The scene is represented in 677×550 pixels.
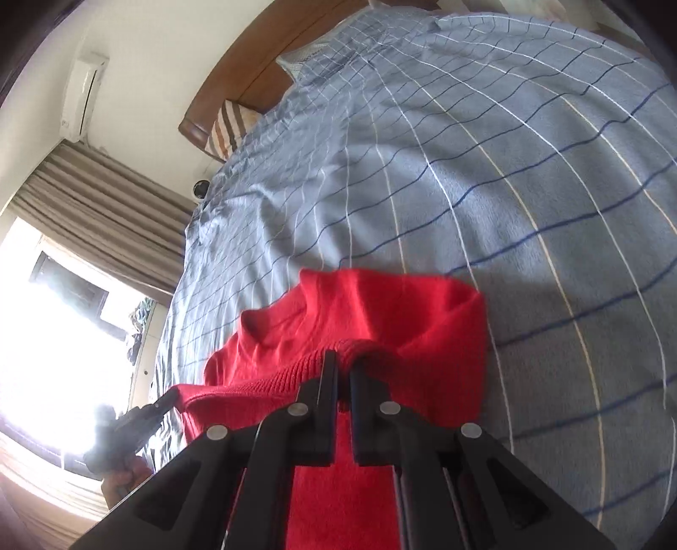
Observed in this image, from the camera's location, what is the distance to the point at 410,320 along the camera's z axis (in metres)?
0.154

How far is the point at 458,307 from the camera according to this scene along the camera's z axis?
12.9cm

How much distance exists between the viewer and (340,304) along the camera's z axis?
0.202 m

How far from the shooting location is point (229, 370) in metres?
0.308

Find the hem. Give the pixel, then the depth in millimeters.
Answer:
[271, 378], 157 millimeters

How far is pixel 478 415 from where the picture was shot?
4.24 inches

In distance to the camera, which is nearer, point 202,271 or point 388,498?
point 388,498

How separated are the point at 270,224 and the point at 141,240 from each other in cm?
195.6

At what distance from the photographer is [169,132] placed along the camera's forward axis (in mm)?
1385

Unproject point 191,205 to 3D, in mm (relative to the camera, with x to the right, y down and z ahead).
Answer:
(-1420, -812, 2073)

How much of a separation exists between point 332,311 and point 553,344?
6.23 inches

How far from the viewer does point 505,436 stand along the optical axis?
3.74 inches

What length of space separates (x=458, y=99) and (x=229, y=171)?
1.092 meters

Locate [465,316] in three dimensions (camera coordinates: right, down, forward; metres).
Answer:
(0.064, 0.013, 0.124)

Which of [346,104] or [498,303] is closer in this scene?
[498,303]

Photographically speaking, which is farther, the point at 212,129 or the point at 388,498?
the point at 212,129

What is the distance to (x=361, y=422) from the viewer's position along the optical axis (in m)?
0.075

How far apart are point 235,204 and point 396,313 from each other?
0.764 m

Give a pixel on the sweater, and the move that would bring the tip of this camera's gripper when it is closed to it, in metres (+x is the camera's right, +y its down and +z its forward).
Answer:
(381, 308), offset (0.025, -0.025, 0.039)
